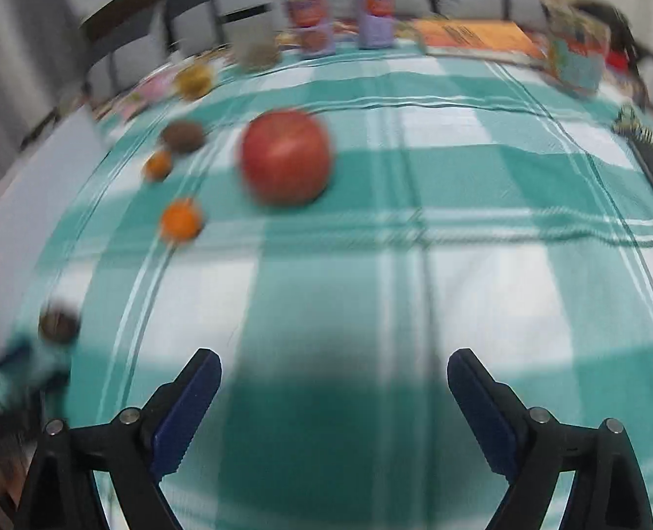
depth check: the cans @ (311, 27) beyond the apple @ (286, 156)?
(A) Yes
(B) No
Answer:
(A) Yes
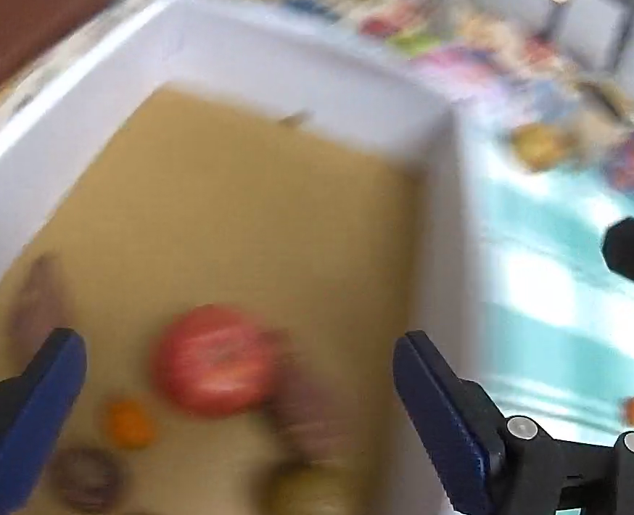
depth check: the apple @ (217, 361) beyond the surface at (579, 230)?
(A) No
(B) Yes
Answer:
(A) No
